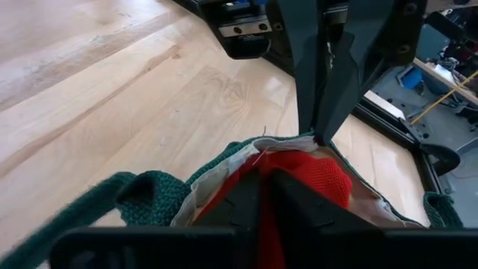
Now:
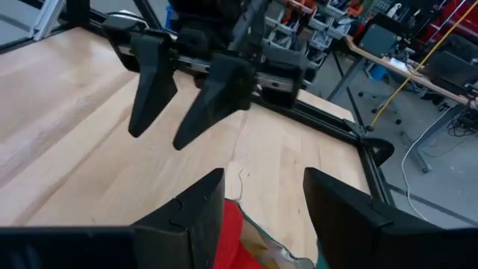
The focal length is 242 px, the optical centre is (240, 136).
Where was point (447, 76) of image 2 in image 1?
out of view
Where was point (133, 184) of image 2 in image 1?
[150, 151]
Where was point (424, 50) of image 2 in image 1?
[473, 62]
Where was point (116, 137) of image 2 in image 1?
[135, 89]
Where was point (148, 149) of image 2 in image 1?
[174, 111]
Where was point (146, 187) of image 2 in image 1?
[166, 159]
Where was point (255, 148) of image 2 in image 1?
hidden
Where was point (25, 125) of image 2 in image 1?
[22, 53]
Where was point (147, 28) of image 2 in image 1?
moved
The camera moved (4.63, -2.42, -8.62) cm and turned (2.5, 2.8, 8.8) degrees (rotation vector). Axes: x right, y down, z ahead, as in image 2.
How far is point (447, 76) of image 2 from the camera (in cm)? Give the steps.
Same point in image 1: out of view, so can't triangulate
Depth by eye ≈ 202.4 cm
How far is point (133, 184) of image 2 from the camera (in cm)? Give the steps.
Same point in image 1: (150, 151)
Lens distortion: small
Corrected for the turn = (150, 151) rotated by (-2.5, -2.8, -8.8) degrees = (140, 177)
Parallax in x = 140 - 133 = 7 px, too small to triangulate
Depth by eye ≈ 32.1 cm
